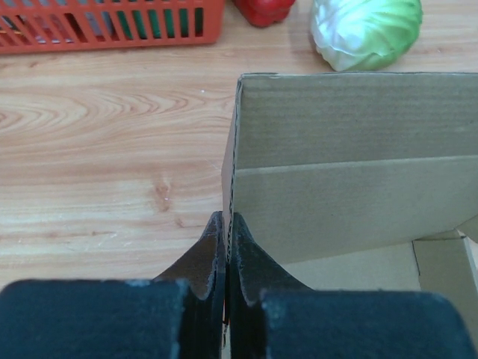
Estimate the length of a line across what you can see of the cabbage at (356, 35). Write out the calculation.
Actual size ≈ 9.4 cm
Endpoints: (312, 35), (418, 35)
Size in pixels = 418 - 312 = 106 px
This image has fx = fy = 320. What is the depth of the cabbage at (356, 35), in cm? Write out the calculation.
Depth = focal length * actual size / size in pixels = 320 * 9.4 / 106 = 28.4 cm
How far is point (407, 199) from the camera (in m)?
0.18
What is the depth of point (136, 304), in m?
0.03
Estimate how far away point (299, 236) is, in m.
0.20
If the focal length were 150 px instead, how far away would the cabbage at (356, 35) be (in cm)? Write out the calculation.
Depth = focal length * actual size / size in pixels = 150 * 9.4 / 106 = 13.3 cm
